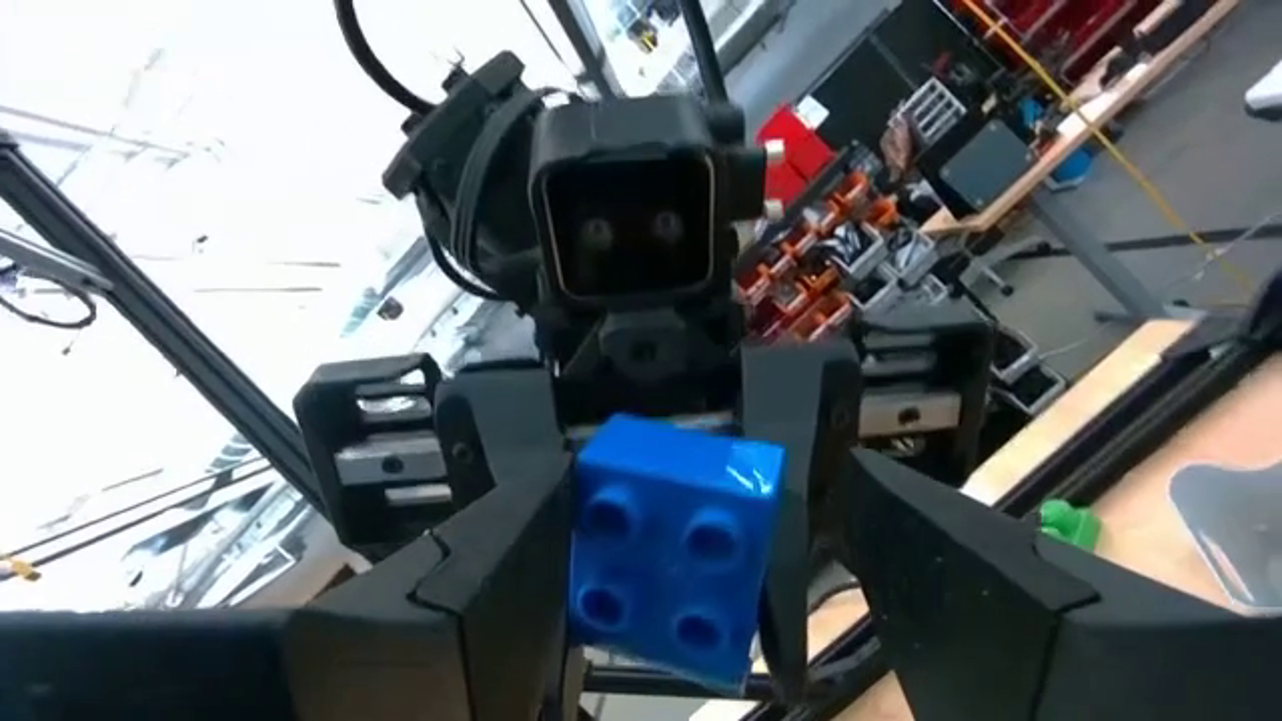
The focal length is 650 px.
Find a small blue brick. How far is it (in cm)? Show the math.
Pixel: (678, 493)
Edge pixels: (646, 659), (687, 430)
Apparent span = sqrt((687 - 646)**2 + (659 - 430)**2) = 233 px
Physical span ~ 3.9 cm
Distance = focal length * physical span / apparent span = 650 * 3.9 / 233 = 10.9 cm
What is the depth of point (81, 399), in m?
2.789
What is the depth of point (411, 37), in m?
3.157
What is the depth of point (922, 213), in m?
2.533
